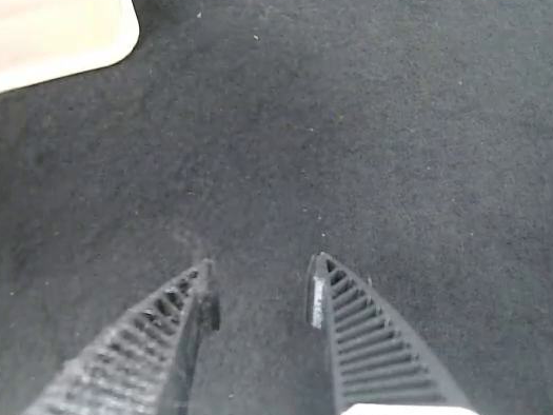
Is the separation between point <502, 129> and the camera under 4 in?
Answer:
No
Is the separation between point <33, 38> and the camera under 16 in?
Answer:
Yes
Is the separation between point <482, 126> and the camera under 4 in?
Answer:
No
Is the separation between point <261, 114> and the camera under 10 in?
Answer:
Yes
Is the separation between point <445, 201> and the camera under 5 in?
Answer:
No
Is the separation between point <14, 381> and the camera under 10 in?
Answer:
Yes
